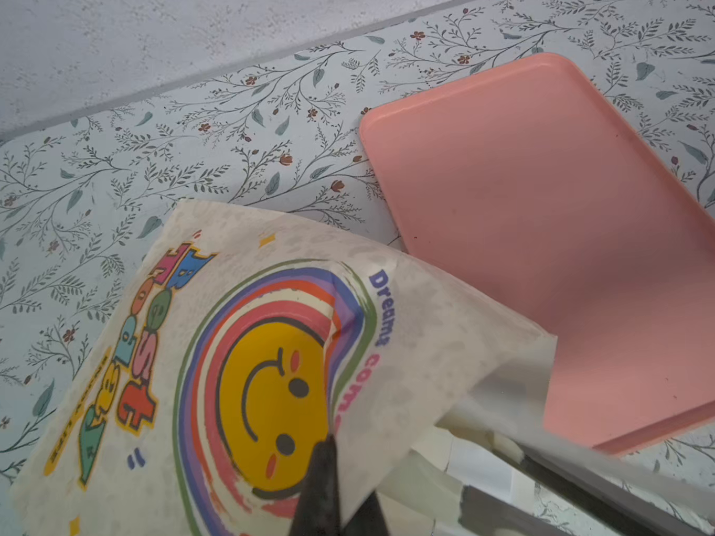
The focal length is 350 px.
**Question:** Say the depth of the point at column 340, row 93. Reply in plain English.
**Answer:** The point at column 340, row 93 is at a depth of 45.4 cm.

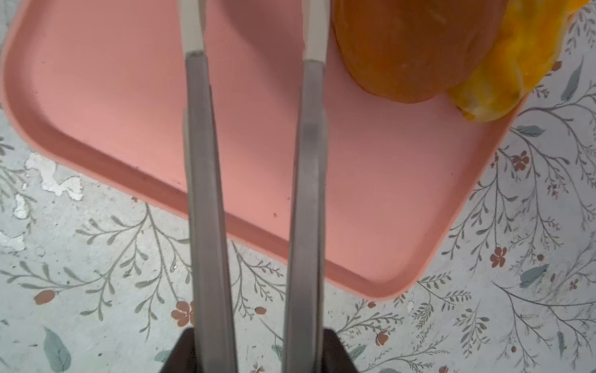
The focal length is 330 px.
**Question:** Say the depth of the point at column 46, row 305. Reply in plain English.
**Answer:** The point at column 46, row 305 is at a depth of 17.2 cm.

